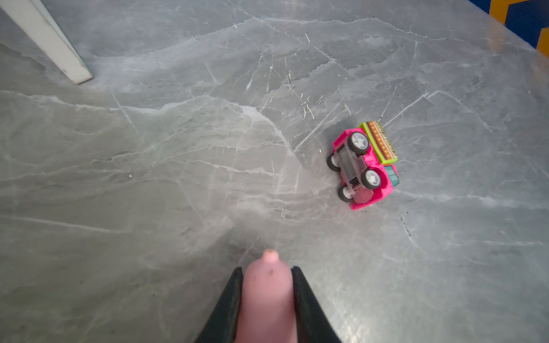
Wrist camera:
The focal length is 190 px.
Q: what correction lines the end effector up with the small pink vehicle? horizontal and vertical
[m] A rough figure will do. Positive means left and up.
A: [-0.06, 0.04]
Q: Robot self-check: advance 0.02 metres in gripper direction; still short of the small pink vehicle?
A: yes
